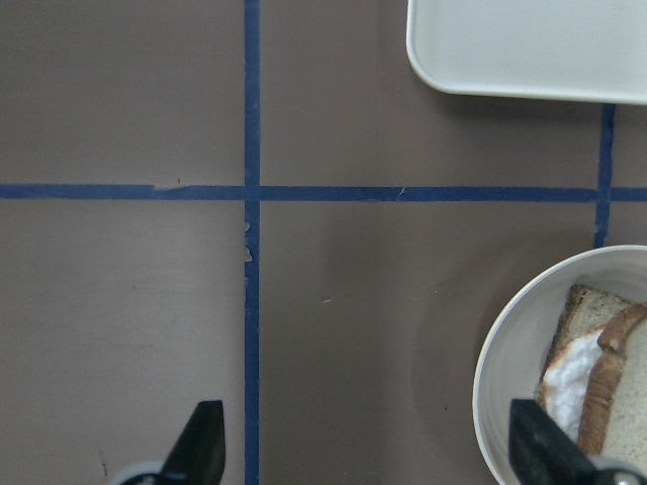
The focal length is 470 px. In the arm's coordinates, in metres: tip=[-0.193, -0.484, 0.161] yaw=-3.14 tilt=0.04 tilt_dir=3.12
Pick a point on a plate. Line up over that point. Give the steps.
Plate: pixel (542, 50)
Spot straight below the gripper: (335, 302)
Offset right in the picture ~ 0.138 m
Offset up in the picture ~ 0.168 m
Picture right, in the arm's axes = (cos(yaw), sin(yaw)) = (cos(-3.14), sin(-3.14)) = (-1.000, -0.002)
Picture up, in the arm's axes = (-sin(yaw), cos(yaw)) = (0.002, -1.000)
Move = offset right * picture right + offset up * picture up = 0.138 * (-1.000, -0.002) + 0.168 * (0.002, -1.000) = (-0.138, -0.168) m
Goal = tip + move = (-0.193, -0.484) + (-0.138, -0.168) = (-0.331, -0.652) m
Length of the move = sqrt((-0.138)**2 + (-0.168)**2) = 0.217 m
Lined up before moving (within 0.02 m)? 0.217 >= 0.02, so no
